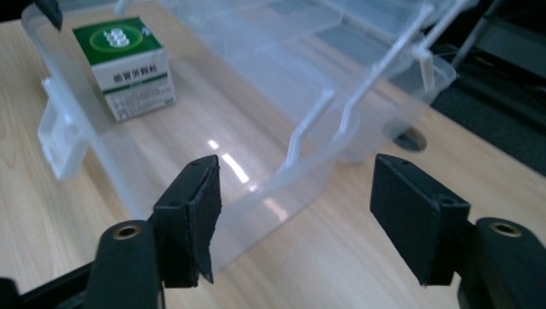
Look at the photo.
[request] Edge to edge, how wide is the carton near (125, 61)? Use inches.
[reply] about 3.0in
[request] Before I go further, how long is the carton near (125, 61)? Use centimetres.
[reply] about 11.3cm
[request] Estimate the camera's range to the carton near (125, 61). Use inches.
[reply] about 11.3in
